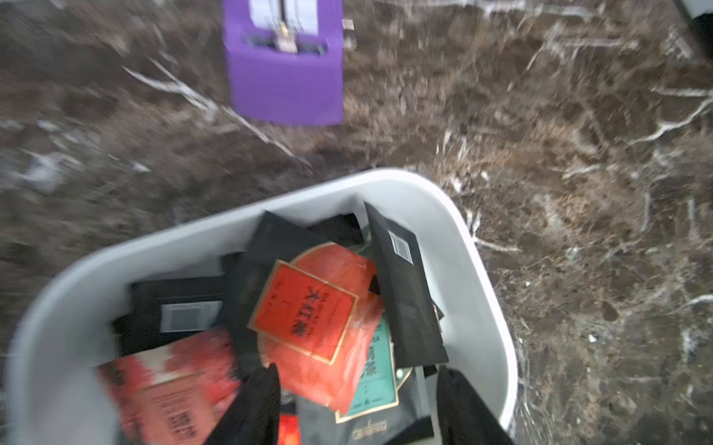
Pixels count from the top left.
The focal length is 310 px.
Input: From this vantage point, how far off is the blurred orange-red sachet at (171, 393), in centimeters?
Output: 17.8
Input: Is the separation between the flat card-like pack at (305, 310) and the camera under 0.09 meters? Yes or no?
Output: no
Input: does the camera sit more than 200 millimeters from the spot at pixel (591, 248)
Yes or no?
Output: yes
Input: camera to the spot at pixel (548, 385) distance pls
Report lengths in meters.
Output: 0.248
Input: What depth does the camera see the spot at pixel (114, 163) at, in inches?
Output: 9.5
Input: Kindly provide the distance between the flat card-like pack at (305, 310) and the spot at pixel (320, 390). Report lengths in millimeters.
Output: 42
